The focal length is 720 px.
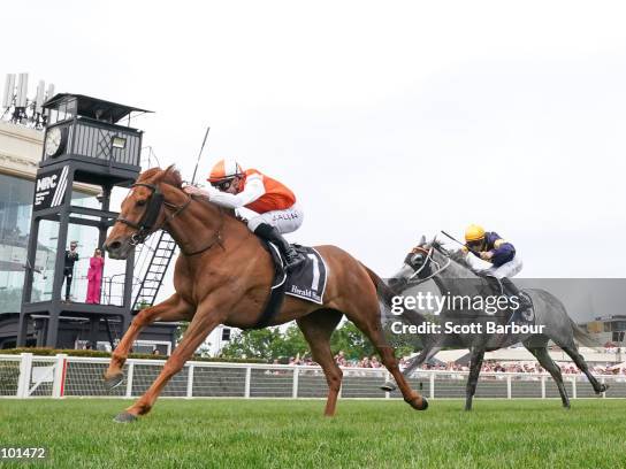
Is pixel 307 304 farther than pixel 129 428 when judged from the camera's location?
Yes

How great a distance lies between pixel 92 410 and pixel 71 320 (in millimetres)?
17045

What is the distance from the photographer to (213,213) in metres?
6.45

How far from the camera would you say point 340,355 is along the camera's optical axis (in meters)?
22.9

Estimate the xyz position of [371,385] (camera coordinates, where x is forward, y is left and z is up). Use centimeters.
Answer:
(1795, -145, -379)

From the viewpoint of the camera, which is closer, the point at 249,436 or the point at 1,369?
the point at 249,436

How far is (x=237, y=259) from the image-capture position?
6255 millimetres

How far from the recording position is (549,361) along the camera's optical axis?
10619 mm

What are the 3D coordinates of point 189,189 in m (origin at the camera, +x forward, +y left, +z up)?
(6.39, 1.10, 0.40)

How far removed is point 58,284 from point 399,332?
55.1 feet

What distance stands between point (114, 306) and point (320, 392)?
9.50 m

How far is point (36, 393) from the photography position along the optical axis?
1327 cm

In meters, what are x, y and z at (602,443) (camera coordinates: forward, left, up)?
(4.24, -1.71, -1.24)

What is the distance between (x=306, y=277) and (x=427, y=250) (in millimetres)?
3061

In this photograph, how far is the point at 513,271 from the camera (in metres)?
9.63

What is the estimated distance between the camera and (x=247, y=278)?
6.24 meters

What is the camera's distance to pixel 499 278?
9480 mm

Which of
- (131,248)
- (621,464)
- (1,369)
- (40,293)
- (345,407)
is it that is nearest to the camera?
(621,464)

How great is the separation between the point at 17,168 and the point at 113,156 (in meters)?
21.4

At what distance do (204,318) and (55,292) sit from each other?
18.1 m

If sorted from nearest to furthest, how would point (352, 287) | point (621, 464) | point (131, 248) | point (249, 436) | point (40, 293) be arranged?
point (621, 464), point (249, 436), point (131, 248), point (352, 287), point (40, 293)

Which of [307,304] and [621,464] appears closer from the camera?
[621,464]

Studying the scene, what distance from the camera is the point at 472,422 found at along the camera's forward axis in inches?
238
